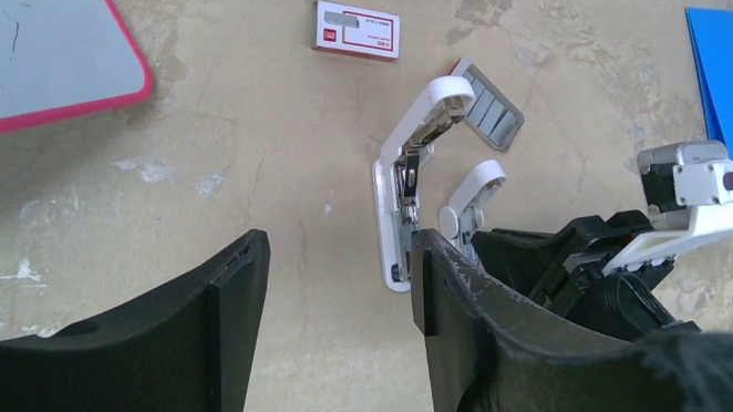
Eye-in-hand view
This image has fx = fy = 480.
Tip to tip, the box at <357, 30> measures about 6.8 centimetres.
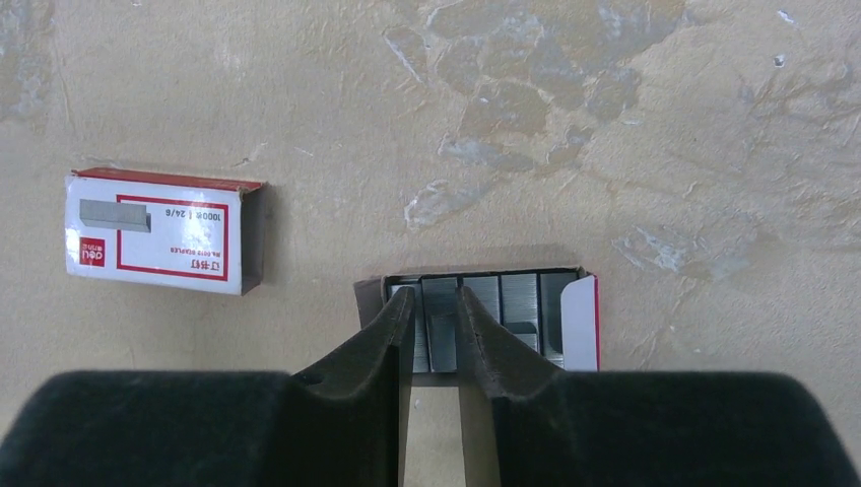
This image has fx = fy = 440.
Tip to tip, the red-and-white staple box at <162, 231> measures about 7.1 centimetres.
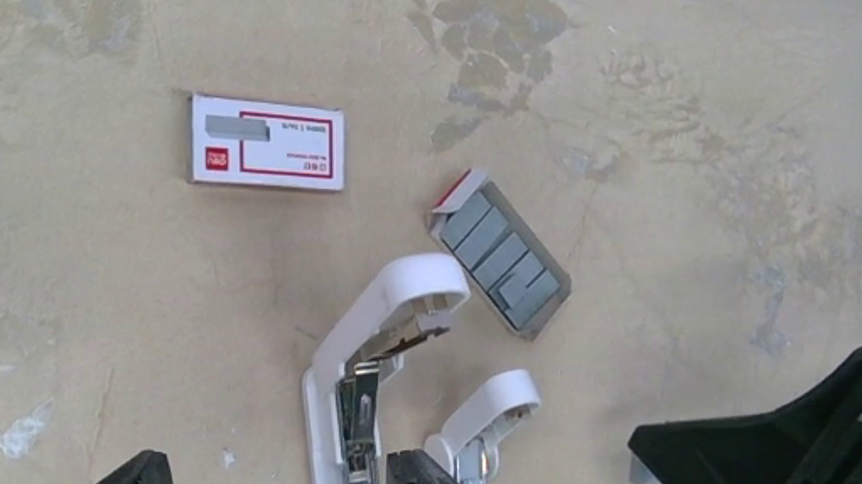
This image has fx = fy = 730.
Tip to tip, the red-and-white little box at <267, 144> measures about 6.9 centimetres.
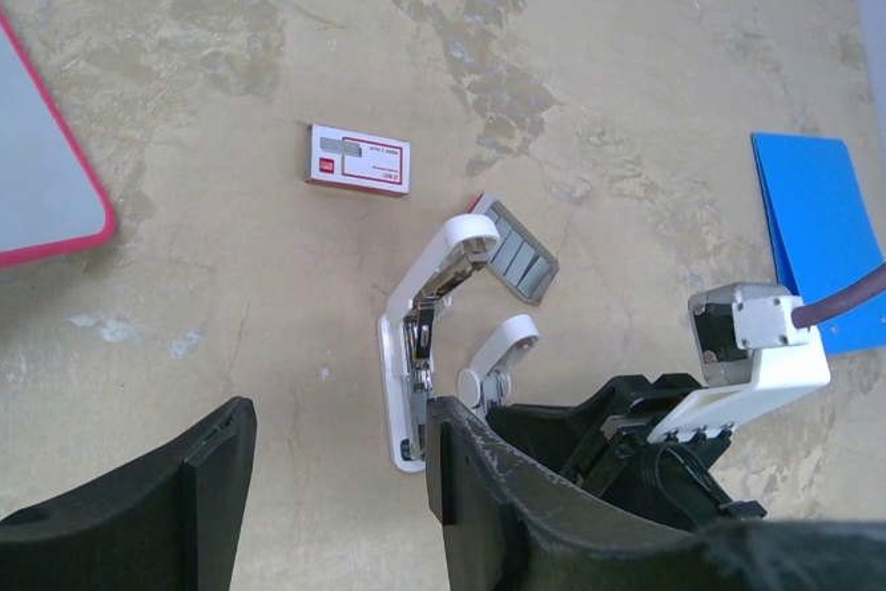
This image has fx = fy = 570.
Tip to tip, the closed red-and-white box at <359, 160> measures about 6.8 centimetres.
